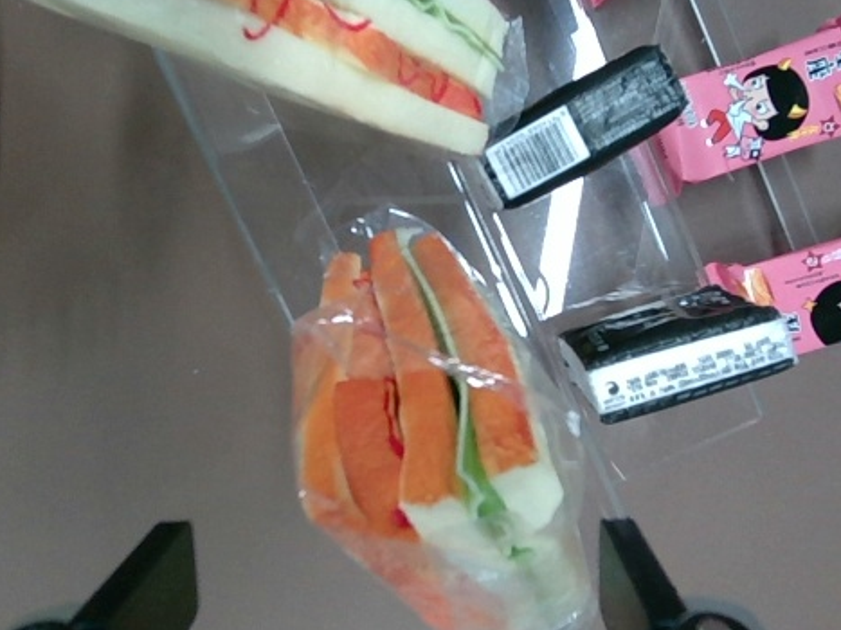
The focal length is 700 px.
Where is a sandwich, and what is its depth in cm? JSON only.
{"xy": [429, 476], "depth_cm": 13.6}
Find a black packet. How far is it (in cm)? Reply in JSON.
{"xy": [661, 355], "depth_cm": 24.9}
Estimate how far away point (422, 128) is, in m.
0.206
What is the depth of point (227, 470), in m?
0.393
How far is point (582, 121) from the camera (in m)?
0.239
